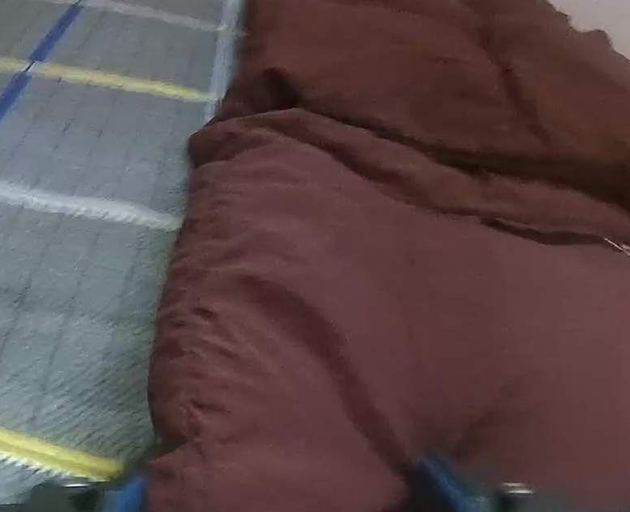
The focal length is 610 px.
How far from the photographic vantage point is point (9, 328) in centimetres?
17.3

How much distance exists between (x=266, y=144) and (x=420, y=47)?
18.3cm

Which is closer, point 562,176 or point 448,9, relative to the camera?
point 562,176

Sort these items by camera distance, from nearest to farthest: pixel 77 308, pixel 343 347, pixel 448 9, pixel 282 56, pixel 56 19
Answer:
pixel 343 347, pixel 77 308, pixel 282 56, pixel 56 19, pixel 448 9

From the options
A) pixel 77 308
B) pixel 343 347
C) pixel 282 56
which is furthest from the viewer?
pixel 282 56

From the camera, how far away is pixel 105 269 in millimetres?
204

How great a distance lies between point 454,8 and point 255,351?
407 mm

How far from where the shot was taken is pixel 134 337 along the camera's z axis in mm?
187

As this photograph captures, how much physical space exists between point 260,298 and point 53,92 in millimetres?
187

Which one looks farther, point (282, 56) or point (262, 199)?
point (282, 56)

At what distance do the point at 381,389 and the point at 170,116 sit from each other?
190 millimetres

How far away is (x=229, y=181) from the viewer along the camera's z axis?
214mm

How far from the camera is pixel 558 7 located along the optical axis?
24.06 inches

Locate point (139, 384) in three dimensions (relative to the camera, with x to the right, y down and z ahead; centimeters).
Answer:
(-5.3, 3.8, 17.4)

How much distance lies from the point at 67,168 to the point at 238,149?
73 mm

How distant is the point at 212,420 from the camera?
0.132 m

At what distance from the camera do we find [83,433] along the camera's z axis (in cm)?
15.5

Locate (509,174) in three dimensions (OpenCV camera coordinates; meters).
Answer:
(0.094, -0.041, 0.282)

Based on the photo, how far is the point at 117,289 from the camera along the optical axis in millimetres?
199

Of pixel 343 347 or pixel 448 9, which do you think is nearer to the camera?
pixel 343 347

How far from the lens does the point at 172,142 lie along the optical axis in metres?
0.271

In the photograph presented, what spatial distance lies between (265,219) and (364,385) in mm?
68

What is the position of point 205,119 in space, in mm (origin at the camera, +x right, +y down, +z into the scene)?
(-54, -69, 294)
